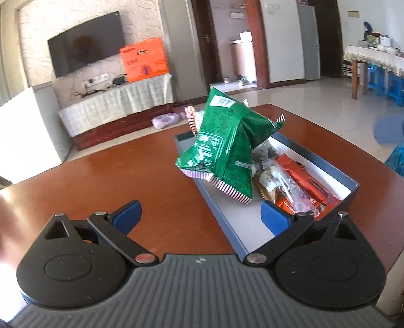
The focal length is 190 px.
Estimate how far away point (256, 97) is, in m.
2.297
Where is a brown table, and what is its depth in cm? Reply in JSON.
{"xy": [114, 182], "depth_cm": 34.8}
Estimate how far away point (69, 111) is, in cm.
152.6
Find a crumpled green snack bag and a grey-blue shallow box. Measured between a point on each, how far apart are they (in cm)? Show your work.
Crumpled green snack bag: pixel (227, 146), depth: about 21.6 cm
Grey-blue shallow box: pixel (222, 217), depth: about 19.9 cm
Gap in the image plane: about 7.8 cm
Depth gap = 21.6 - 19.9 = 1.7 cm
Total distance = sqrt(gap in the image plane^2 + depth gap^2) = sqrt(7.8^2 + 1.7^2) = 8.0 cm
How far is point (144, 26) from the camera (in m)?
1.739
